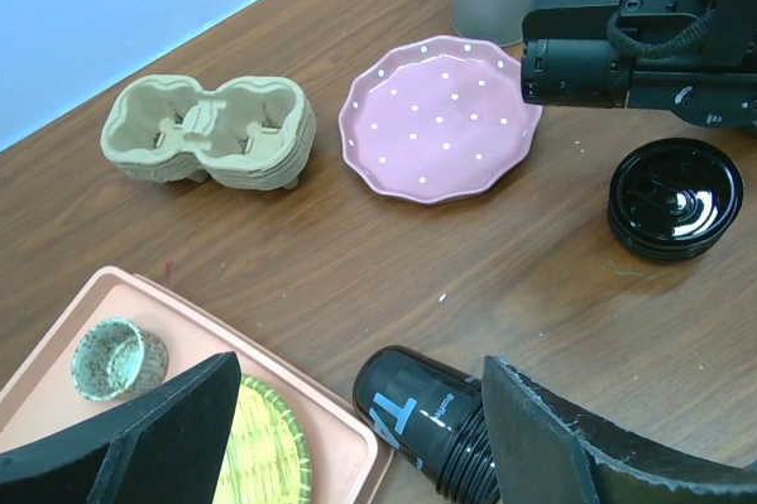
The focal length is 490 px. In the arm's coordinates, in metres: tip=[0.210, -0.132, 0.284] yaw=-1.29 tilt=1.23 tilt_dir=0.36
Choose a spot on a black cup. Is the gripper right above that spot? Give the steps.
Black cup: at (422, 422)
Where the gripper would land: (435, 428)
Offset right in the image ≈ -0.009 m
Offset up in the image ≈ 0.005 m
Image right, in the arm's axes = (cos(yaw), sin(yaw)) = (cos(-1.29), sin(-1.29)) = (0.277, -0.961)
Image up, in the arm's axes = (-sin(yaw), cos(yaw)) = (0.961, 0.277)
Move = offset right × image right + offset up × image up = -0.009 × (0.277, -0.961) + 0.005 × (0.961, 0.277) = (0.002, 0.010) m
Goal = tip + move = (0.210, -0.132) + (0.002, 0.010) = (0.212, -0.122) m
Length of the move = √(0.002² + 0.010²) = 0.010 m
Lined up (within 0.02 m)? 0.010 < 0.02, so yes
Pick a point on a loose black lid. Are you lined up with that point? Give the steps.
Loose black lid: at (675, 198)
Where the gripper would land: (435, 428)
Offset right in the image ≈ 0.189 m
Offset up in the image ≈ 0.169 m
Image right, in the arm's axes = (cos(yaw), sin(yaw)) = (cos(-1.29), sin(-1.29)) = (0.277, -0.961)
Image up, in the arm's axes = (-sin(yaw), cos(yaw)) = (0.961, 0.277)
Move = offset right × image right + offset up × image up = 0.189 × (0.277, -0.961) + 0.169 × (0.961, 0.277) = (0.215, -0.135) m
Goal = tip + move = (0.210, -0.132) + (0.215, -0.135) = (0.425, -0.267) m
Length of the move = √(0.215² + (-0.135)²) = 0.254 m
Lined up (within 0.02 m)? 0.254 ≥ 0.02, so no
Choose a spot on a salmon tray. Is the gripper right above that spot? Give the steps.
Salmon tray: at (190, 308)
Where the gripper would land: (435, 428)
Offset right in the image ≈ -0.223 m
Offset up in the image ≈ 0.113 m
Image right, in the arm's axes = (cos(yaw), sin(yaw)) = (cos(-1.29), sin(-1.29)) = (0.277, -0.961)
Image up, in the arm's axes = (-sin(yaw), cos(yaw)) = (0.961, 0.277)
Move = offset right × image right + offset up × image up = -0.223 × (0.277, -0.961) + 0.113 × (0.961, 0.277) = (0.047, 0.246) m
Goal = tip + move = (0.210, -0.132) + (0.047, 0.246) = (0.257, 0.114) m
Length of the move = √(0.047² + 0.246²) = 0.250 m
Lined up (within 0.02 m)? 0.250 ≥ 0.02, so no
